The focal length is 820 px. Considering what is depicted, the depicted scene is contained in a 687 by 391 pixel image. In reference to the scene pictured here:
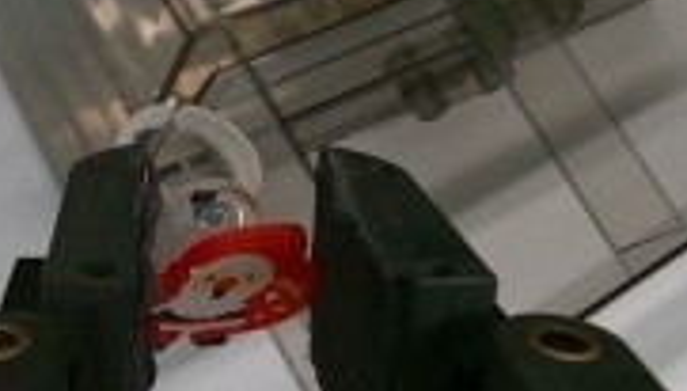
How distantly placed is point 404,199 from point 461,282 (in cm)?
1.9

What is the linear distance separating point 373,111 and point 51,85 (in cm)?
10.3

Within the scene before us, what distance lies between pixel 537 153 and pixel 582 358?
0.207 m

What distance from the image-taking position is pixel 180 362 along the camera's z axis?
200 mm

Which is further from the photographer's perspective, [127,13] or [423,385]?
[127,13]

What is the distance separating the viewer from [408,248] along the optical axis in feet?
0.285

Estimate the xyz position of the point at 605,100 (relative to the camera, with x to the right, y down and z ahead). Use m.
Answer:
(0.085, -0.032, 0.301)

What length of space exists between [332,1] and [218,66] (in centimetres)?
2.3

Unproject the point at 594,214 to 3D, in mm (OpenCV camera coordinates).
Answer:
(76, 6, 278)

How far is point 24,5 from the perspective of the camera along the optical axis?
7.11 inches

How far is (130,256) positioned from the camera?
8.1 cm

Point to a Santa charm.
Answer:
[233,282]

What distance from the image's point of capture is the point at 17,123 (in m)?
0.210

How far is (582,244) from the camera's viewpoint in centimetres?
27.1

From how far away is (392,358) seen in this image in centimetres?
8.3

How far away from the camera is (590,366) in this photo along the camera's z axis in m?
0.076
